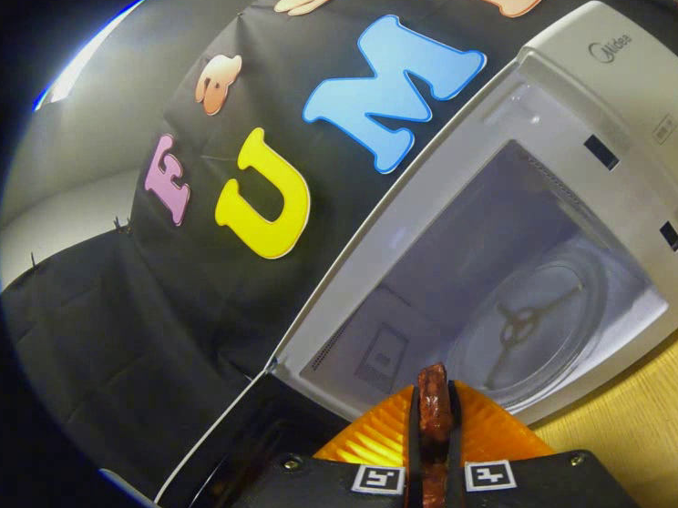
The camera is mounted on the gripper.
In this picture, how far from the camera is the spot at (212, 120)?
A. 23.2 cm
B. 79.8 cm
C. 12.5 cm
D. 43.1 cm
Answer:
B.
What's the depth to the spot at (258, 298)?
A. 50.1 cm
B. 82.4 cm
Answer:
B.
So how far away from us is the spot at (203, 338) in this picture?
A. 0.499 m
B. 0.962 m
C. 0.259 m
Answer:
B.
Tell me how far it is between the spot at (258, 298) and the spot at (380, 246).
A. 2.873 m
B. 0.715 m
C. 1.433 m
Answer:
B.
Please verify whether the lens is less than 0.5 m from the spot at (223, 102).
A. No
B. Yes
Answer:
A.
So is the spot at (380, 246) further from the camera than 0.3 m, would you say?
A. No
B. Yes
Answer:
A.
